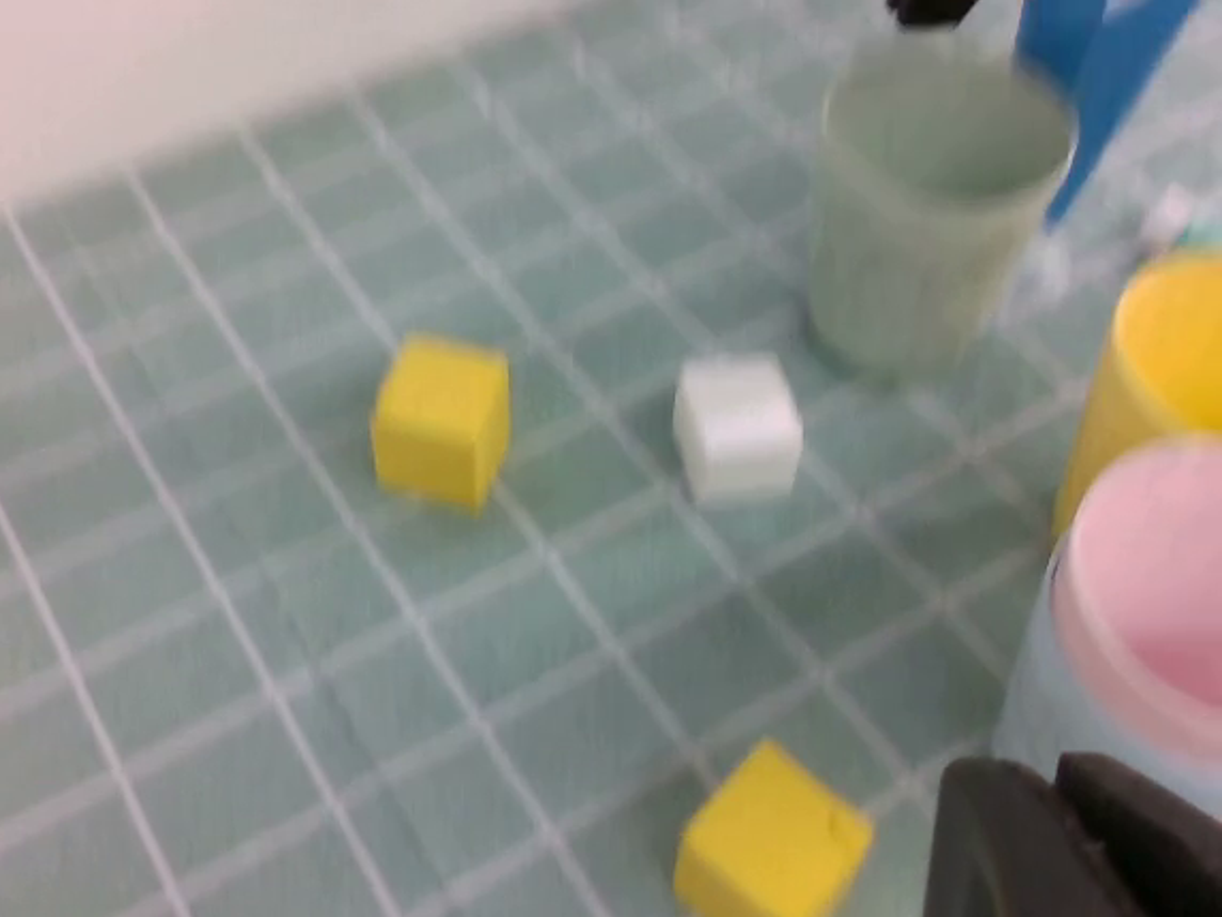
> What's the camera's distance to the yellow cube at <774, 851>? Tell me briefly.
Depth: 32.7 cm.
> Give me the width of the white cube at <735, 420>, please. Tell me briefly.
The white cube at <735, 420>: about 4.1 cm.
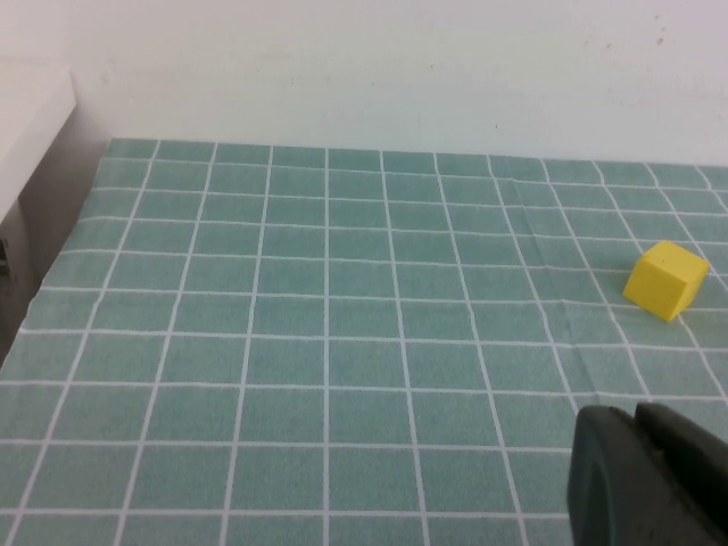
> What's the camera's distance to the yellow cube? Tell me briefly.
Depth: 46.2 cm.
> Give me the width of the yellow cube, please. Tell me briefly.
The yellow cube: about 4.4 cm.
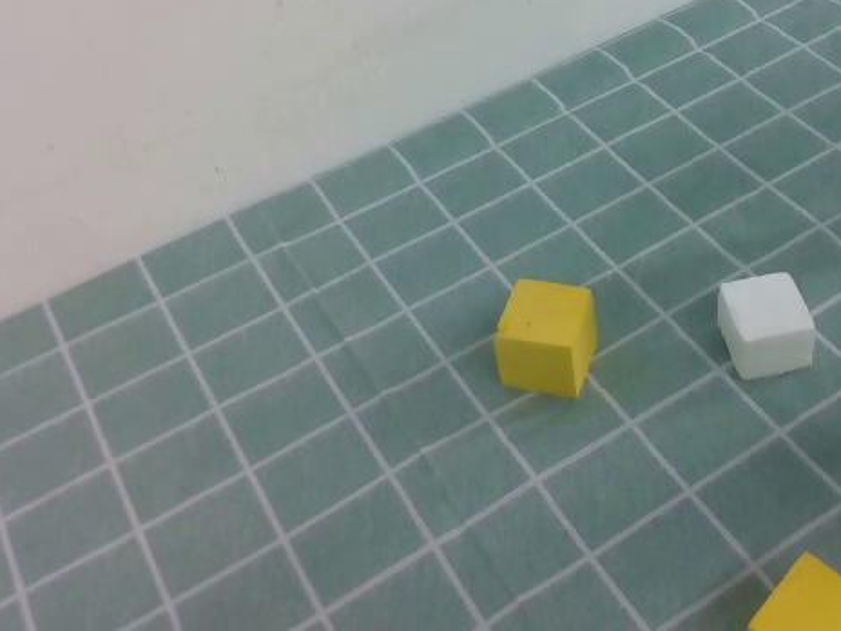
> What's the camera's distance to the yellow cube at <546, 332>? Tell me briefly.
Depth: 47.8 cm.
